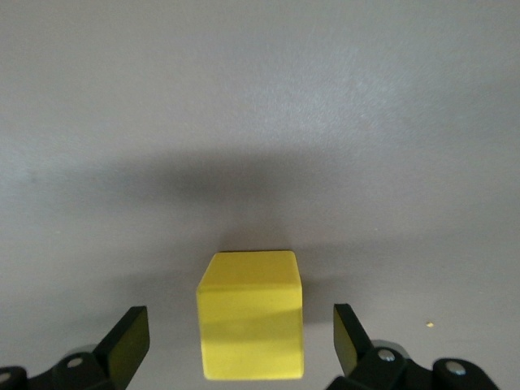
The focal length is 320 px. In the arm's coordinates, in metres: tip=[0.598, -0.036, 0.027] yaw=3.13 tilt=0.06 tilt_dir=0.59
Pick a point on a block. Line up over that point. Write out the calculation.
Block: at (249, 290)
Spot straight below the gripper: (241, 310)
Offset right in the picture ≈ 0.006 m
Offset up in the picture ≈ 0.018 m
Picture right, in the arm's axes = (cos(yaw), sin(yaw)) = (cos(3.13), sin(3.13)) = (-1.000, 0.012)
Picture up, in the arm's axes = (-sin(yaw), cos(yaw)) = (-0.012, -1.000)
Move = offset right · picture right + offset up · picture up = 0.006 · (-1.000, 0.012) + 0.018 · (-0.012, -1.000) = (-0.006, -0.018) m
New position = tip + move = (0.598, -0.036) + (-0.006, -0.018) = (0.592, -0.054) m
Length of the move = √((-0.006)² + (-0.018)²) = 0.019 m
Lined up to begin with (within 0.02 m)? 0.019 < 0.02, so yes
